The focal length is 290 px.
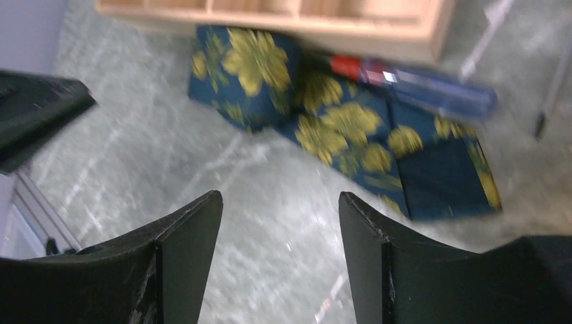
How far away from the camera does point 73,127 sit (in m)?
0.413

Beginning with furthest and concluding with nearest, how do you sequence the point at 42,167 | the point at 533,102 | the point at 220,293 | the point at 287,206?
the point at 42,167
the point at 220,293
the point at 287,206
the point at 533,102

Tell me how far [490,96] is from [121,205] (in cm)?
39.0

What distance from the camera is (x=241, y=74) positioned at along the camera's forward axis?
7.32 inches

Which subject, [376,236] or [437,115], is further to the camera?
[437,115]

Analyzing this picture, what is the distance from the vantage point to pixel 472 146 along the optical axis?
6.94 inches

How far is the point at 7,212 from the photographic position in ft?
1.694

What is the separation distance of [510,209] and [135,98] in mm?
370

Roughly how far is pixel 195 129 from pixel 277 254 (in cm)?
14.7

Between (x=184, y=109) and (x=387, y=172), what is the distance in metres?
0.213

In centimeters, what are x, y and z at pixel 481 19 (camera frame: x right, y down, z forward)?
(11.6, -8.6, 17.6)

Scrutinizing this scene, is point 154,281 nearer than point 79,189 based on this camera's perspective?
Yes

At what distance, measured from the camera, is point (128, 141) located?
0.350 meters

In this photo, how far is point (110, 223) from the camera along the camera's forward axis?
1.224 ft

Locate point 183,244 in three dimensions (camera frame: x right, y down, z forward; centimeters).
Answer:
(-3.6, 2.8, 9.8)

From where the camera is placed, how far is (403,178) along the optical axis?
0.634 feet

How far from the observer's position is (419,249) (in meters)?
0.073

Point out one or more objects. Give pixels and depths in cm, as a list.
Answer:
- blue-and-red tool handle (418, 85): 18.0 cm
